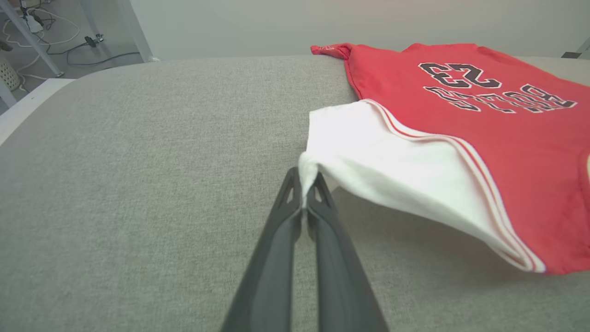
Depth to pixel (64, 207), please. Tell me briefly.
Its depth is about 0.164 m.
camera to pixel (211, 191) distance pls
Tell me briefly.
0.173 m, roughly.
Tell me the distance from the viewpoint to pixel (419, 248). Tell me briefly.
Depth: 0.151 m.
